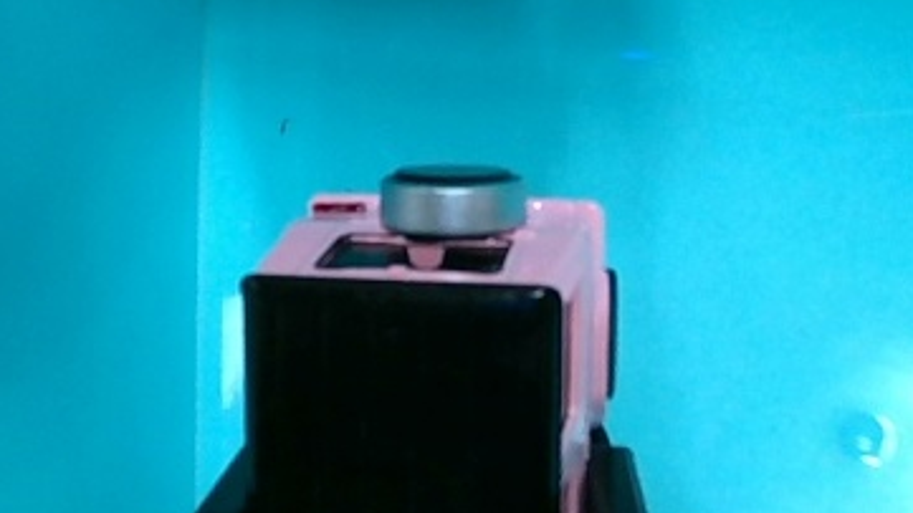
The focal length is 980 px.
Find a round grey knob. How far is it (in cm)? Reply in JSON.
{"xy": [453, 198], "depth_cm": 13.6}
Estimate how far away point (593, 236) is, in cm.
16.2
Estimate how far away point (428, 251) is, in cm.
13.4
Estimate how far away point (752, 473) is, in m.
0.210
